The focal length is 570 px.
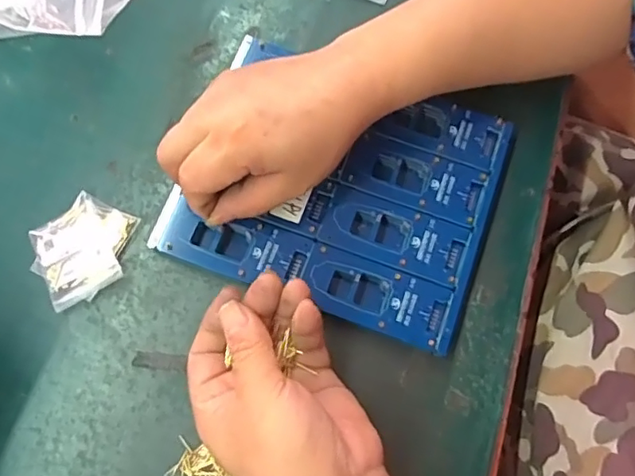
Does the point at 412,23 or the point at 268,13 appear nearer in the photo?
the point at 412,23

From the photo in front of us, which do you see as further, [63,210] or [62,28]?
[63,210]

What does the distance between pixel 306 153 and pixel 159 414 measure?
0.176 metres

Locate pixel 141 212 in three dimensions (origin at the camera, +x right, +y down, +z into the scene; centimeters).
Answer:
(-11.5, -1.6, 37.4)

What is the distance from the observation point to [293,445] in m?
0.263

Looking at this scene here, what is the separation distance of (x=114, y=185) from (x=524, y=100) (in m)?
0.282

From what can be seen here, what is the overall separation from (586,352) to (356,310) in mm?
134

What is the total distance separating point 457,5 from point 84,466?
343 mm

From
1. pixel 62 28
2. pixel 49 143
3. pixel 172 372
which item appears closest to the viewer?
pixel 62 28

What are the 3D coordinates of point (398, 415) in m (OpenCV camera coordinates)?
(0.048, 0.106, 0.341)

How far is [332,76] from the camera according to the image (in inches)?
12.42

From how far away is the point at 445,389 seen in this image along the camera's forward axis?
1.137 feet

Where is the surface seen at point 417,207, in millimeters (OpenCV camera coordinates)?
(64, -20, 365)

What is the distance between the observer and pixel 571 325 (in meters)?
0.343

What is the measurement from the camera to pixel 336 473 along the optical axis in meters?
0.265

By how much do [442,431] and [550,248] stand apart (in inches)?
7.08

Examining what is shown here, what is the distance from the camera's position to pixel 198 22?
0.421 m

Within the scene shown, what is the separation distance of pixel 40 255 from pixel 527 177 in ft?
1.049

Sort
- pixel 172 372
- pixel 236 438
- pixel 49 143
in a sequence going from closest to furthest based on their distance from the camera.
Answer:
pixel 236 438
pixel 172 372
pixel 49 143

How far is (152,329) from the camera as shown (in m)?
0.353

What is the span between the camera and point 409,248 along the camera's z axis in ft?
1.170

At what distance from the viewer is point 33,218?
0.372 m

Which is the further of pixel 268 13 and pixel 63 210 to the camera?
pixel 268 13
